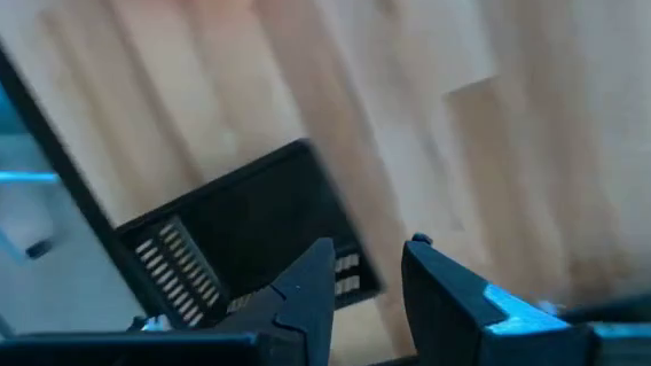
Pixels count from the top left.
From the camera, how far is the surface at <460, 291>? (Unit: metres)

Roughly 0.071 metres.

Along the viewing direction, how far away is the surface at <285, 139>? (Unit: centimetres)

Roughly 27.3 centimetres.

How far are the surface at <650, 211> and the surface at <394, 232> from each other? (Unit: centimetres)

Roughly 18.6 centimetres.

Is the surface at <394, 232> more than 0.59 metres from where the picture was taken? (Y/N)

N.

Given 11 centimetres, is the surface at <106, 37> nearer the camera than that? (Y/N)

N.

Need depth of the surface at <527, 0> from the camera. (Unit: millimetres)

Roughly 229 millimetres.

